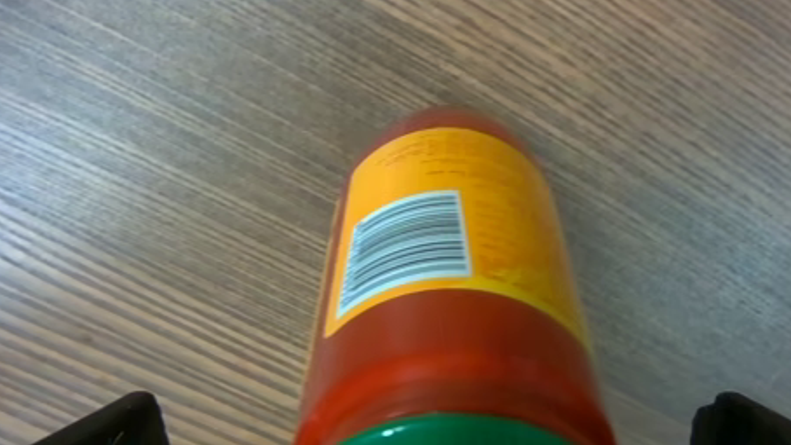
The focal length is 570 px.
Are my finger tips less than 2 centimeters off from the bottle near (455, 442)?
No.
